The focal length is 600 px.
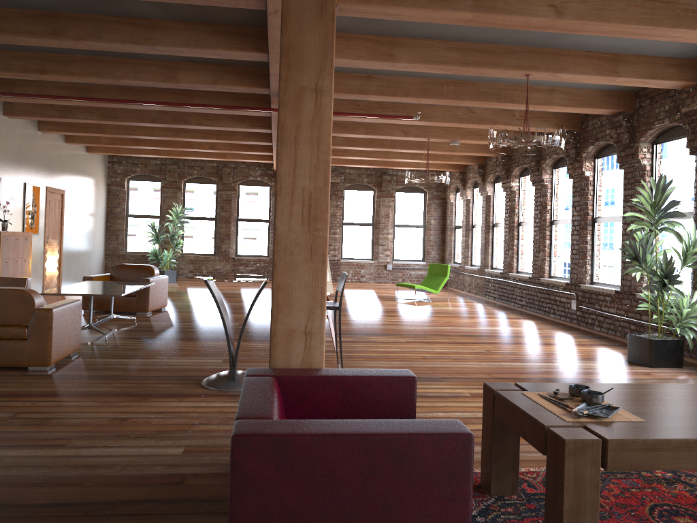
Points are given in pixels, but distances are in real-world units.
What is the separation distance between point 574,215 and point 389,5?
6197 millimetres

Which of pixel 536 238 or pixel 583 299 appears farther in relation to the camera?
pixel 536 238

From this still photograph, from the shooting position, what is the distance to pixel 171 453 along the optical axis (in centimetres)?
350

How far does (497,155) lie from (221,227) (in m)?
7.84

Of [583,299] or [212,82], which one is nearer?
[212,82]

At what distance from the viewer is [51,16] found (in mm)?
5852

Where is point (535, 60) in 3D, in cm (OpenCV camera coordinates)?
(199, -185, 643)

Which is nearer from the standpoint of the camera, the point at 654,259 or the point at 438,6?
the point at 438,6

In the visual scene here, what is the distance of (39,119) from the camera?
1021cm

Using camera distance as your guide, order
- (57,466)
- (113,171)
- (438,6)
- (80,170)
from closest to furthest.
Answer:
(57,466)
(438,6)
(80,170)
(113,171)

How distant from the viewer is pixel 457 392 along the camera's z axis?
5142 millimetres

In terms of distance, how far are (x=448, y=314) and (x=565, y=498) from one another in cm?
852

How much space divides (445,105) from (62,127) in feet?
23.8

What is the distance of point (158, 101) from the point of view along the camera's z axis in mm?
8193

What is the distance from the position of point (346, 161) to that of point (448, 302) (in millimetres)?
4481

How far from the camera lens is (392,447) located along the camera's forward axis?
2.12 m

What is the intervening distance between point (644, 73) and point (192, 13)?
4801 millimetres

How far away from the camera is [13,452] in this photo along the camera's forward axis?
3.43 meters

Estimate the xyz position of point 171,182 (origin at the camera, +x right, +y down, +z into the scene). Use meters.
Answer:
(-4.80, -1.37, 16.32)

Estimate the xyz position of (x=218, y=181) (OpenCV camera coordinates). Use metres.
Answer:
(-3.57, -1.43, 16.51)

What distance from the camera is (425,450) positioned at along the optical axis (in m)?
2.13

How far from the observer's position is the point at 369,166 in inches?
599

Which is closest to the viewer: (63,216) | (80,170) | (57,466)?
(57,466)
